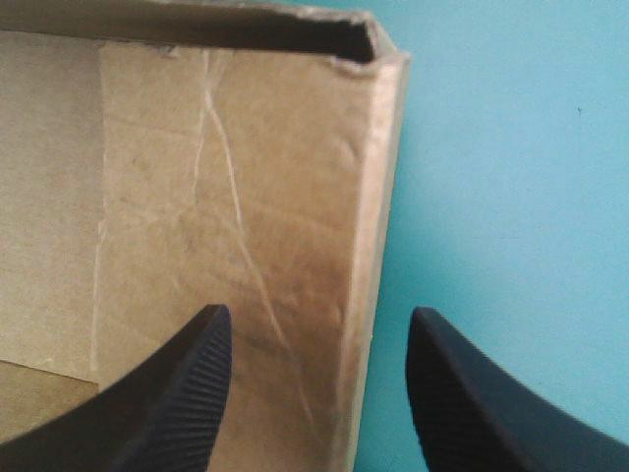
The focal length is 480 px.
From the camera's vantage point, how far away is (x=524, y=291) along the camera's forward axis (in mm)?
229

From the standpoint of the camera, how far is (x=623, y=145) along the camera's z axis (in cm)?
22.4

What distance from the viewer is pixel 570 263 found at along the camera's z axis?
0.742ft

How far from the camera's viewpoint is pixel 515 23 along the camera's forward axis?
0.235m

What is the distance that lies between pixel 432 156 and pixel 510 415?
0.580 feet

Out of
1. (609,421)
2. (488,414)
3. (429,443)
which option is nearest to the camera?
(488,414)

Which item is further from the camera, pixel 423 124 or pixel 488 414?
pixel 423 124

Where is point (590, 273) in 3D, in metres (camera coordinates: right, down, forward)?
(0.127, 0.028, 0.225)

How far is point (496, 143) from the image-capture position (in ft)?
0.768

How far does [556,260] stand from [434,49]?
11.6 cm

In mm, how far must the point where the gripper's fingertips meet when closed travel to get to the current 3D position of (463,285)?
132

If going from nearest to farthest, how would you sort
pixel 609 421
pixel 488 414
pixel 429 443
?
pixel 488 414, pixel 429 443, pixel 609 421

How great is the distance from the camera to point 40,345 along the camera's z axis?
260mm

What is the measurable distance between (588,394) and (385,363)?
9.1 cm

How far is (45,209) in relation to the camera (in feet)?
0.845

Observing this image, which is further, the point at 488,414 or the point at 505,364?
the point at 505,364

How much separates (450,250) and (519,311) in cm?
4.2

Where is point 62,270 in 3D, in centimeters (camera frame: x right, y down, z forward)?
(-13.2, 3.0, 25.8)

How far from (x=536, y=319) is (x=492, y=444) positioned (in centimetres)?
17.7

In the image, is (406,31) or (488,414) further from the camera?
(406,31)

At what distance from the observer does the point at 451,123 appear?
0.782 feet

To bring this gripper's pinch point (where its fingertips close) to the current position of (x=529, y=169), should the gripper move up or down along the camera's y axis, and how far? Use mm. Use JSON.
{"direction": "up", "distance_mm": 53}

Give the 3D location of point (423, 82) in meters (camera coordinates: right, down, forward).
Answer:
(0.054, -0.065, 0.242)

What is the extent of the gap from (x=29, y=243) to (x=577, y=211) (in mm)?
275

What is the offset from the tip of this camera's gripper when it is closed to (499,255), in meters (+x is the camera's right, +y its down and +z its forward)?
(0.087, -0.012, 0.109)

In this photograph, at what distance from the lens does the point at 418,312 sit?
0.379 feet

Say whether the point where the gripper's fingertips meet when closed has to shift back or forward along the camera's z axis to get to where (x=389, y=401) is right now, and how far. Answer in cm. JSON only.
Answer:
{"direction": "forward", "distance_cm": 11.5}
